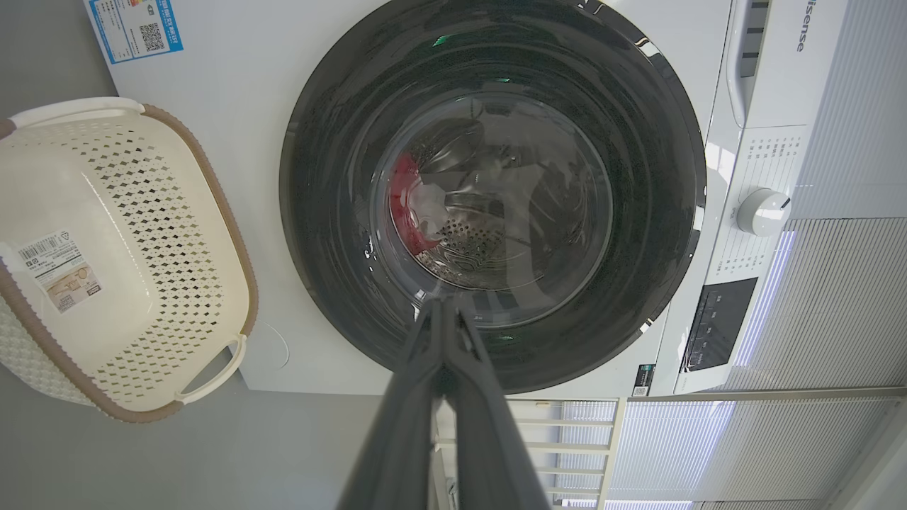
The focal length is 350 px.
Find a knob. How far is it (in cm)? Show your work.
Location: (762, 210)
Endpoints: (755, 235), (770, 189)
Size in the image = √((770 − 755)² + (235 − 189)²) = 48 px
Actual size ≈ 4.9 cm
Distance from the camera = focal length × actual size / size in the image = 350 × 4.9 / 48 = 35.7 cm
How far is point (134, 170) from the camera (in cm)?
37.7
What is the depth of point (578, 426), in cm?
131.1
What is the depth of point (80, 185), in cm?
36.4
